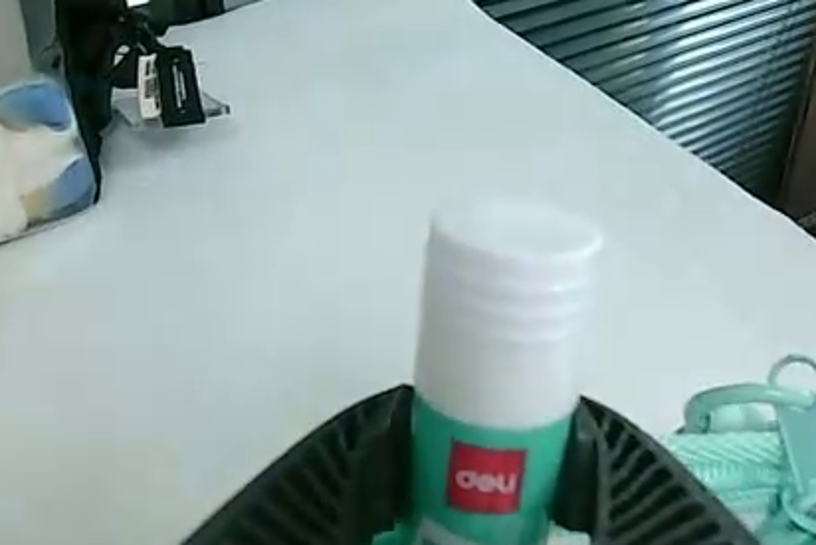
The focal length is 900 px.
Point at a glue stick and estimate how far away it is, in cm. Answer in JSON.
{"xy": [508, 282], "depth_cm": 11.5}
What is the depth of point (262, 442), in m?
0.369
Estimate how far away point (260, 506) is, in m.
0.104
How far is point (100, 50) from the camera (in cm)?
40.9
